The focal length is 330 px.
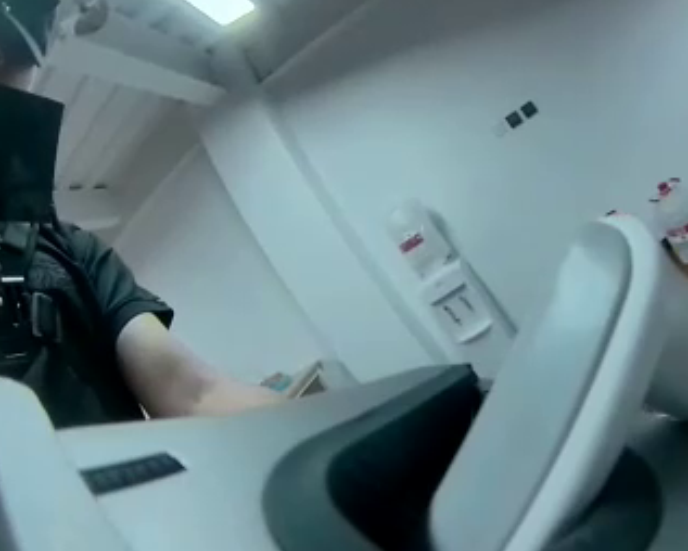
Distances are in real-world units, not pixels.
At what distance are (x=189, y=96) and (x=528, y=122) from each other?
219.3cm

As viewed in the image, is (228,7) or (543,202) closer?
(228,7)

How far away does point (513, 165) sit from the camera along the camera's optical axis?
172.0 cm

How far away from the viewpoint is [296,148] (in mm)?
2169

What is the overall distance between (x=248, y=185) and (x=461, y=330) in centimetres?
163.7

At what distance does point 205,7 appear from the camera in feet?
3.784

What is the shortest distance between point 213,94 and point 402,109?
1.307 m

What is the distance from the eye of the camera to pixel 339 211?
7.243ft

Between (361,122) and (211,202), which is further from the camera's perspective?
(211,202)

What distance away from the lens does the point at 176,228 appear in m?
2.792

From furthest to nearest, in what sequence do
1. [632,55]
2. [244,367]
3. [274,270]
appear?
[244,367] → [274,270] → [632,55]

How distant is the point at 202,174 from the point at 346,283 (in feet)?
4.720

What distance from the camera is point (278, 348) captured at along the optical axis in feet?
8.923

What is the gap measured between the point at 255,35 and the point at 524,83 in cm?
195.7

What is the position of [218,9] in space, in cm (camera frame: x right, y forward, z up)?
(-64.0, 118.7, 107.1)

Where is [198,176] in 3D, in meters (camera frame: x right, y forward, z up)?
(-1.167, 2.585, 0.713)

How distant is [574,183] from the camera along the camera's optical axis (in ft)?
5.233

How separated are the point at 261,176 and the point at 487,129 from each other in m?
1.487

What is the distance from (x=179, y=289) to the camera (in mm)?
2948

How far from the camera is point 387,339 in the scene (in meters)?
2.143

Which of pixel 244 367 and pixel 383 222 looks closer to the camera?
pixel 383 222

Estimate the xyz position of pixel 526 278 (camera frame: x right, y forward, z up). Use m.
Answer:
(1.141, 1.883, -0.058)

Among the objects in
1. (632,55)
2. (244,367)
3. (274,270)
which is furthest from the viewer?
(244,367)
